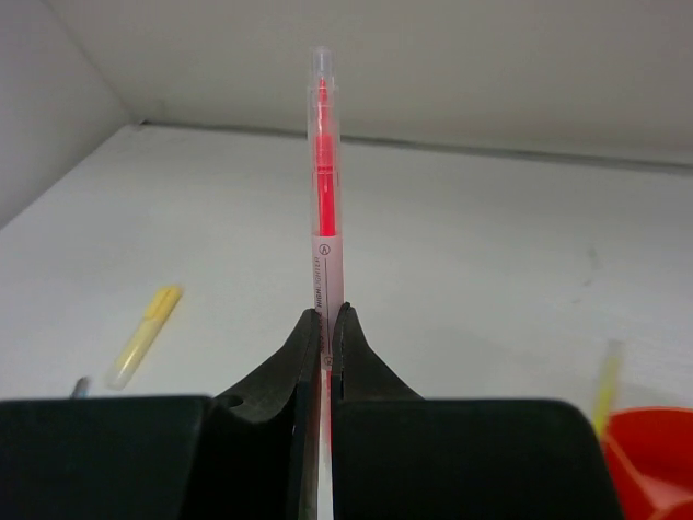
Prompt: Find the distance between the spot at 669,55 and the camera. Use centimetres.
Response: ~36.2 cm

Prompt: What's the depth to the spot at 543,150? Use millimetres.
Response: ~486 mm

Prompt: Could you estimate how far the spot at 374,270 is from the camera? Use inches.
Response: ~17.0 in

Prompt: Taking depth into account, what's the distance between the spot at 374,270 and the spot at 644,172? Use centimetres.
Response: ~27.9 cm

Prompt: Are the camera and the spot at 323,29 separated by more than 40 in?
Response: No

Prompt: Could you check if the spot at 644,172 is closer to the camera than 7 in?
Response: No

